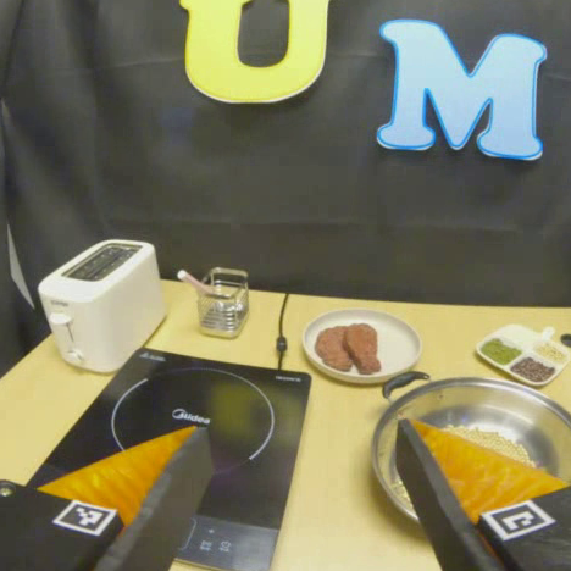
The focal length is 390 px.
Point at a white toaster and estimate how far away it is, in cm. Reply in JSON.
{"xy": [105, 305], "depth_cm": 54.1}
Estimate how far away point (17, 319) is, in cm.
85.1
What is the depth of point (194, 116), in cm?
78.7
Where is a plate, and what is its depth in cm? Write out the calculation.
Pixel: (398, 336)
Endpoints: (304, 346), (421, 346)
Size in the image = 421 - 304 = 117 px
Real size ≈ 21.6 cm
Distance = focal length × real size / size in the image = 390 × 21.6 / 117 = 72.0 cm
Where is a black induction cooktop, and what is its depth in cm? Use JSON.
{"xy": [176, 391], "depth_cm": 49.8}
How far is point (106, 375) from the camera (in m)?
0.571
